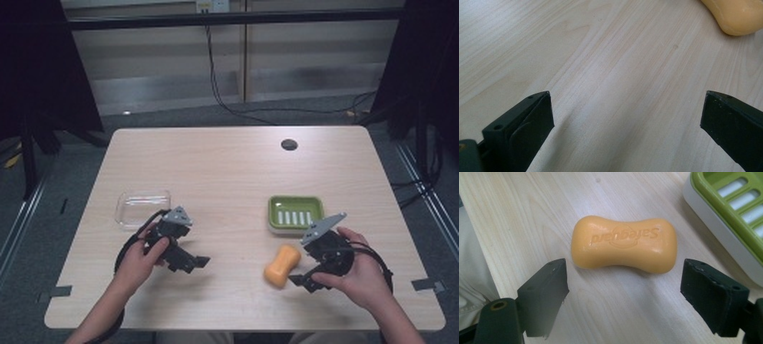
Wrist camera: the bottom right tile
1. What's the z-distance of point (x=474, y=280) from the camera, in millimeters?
Around 269 mm.
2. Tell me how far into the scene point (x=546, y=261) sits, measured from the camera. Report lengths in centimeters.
It's 16.1 cm away.
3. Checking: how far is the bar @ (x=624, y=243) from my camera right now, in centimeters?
13.0 cm.
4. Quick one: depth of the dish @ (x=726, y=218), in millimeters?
I'd estimate 128 mm.
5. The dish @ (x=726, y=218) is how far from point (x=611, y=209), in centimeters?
Roughly 10.7 cm in a straight line.
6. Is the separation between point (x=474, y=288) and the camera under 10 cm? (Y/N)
N
